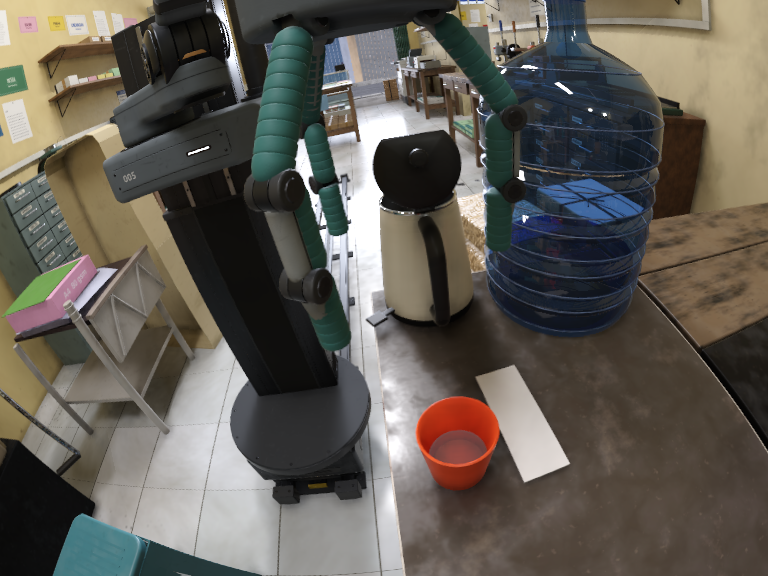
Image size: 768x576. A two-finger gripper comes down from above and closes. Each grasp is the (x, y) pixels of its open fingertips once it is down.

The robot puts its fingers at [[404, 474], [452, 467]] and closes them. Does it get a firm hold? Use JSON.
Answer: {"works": false, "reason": "slips"}

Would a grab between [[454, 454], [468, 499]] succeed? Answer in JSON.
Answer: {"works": true}

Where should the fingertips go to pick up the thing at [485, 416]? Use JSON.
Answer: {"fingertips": [[419, 464], [496, 461]]}

